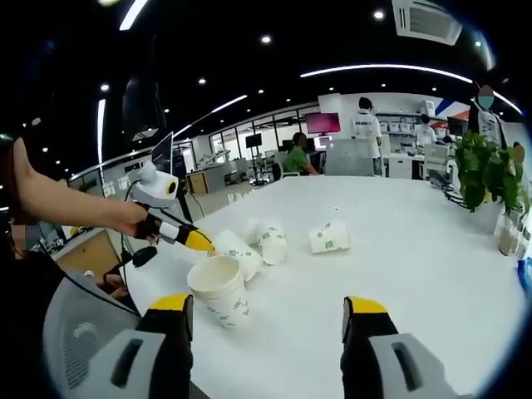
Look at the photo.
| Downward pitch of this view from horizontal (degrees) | 16 |
